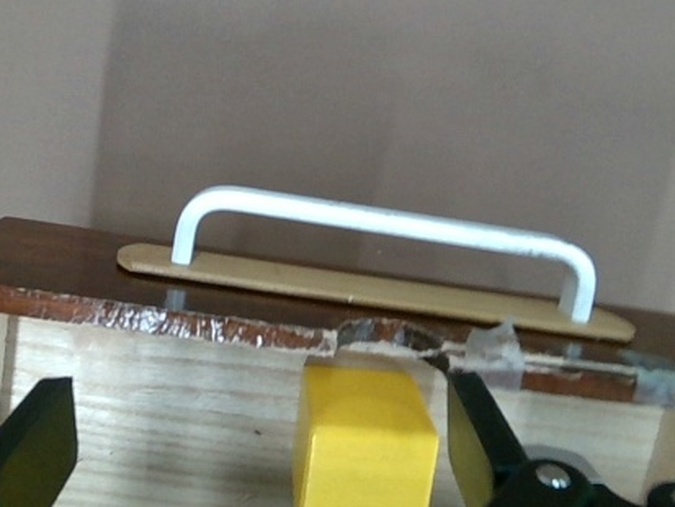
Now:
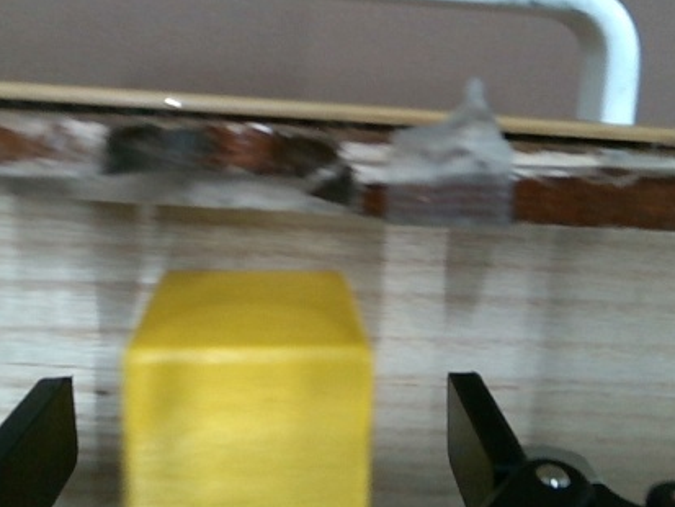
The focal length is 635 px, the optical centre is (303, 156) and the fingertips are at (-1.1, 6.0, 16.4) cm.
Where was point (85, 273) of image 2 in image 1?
[256, 361]
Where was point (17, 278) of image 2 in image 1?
[215, 361]
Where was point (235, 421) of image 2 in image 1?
[364, 466]
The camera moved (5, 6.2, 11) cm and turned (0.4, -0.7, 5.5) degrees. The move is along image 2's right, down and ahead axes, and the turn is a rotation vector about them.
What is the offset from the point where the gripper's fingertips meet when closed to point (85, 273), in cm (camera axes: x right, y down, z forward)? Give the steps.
Same point in image 1: (256, 361)
Lens distortion: small
Without the rotation = (256, 361) rotated by (-0.4, 0.7, -5.5) degrees = (284, 369)
Shift in x = 284 - 85 = 199 px
Pixels from centre = 284 - 303 = -19 px
Depth = (focal length * move right - pixels from centre * move ahead) / shift = (635 * 5 - (-19) * 11) / 199 = (3175 - (-209)) / 199 = 3384 / 199 = 17.0 cm
Right of the camera = (x - centre x) * depth / focal length = (85 - 303) * 17.0 / 635 = -5.8 cm
Down from the camera = (y - centre y) * depth / focal length = (273 - 156) * 17.0 / 635 = 3.1 cm
Offset = (right, down, depth) - fingertips = (-5.8, 3.1, 17.0) - (-1.1, 6.0, 16.4) = (-4.7, -2.9, 0.6) cm
Between the fingers? no
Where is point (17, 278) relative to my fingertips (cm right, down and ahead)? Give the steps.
Same point in image 1: (215, 361)
Lens distortion: small
Without the rotation = (215, 361) rotated by (-0.4, 0.7, -5.5) degrees = (243, 373)
Shift in x = 243 - 17 = 226 px
Pixels from centre = 243 - 303 = -60 px
Depth = (focal length * move right - pixels from centre * move ahead) / shift = (635 * 5 - (-60) * 11) / 226 = (3175 - (-660)) / 226 = 3835 / 226 = 17.0 cm
Right of the camera = (x - centre x) * depth / focal length = (17 - 303) * 17.0 / 635 = -7.7 cm
Down from the camera = (y - centre y) * depth / focal length = (278 - 156) * 17.0 / 635 = 3.3 cm
Offset = (right, down, depth) - fingertips = (-7.7, 3.3, 17.0) - (-1.1, 6.0, 16.4) = (-6.6, -2.7, 0.6) cm
Between the fingers? no
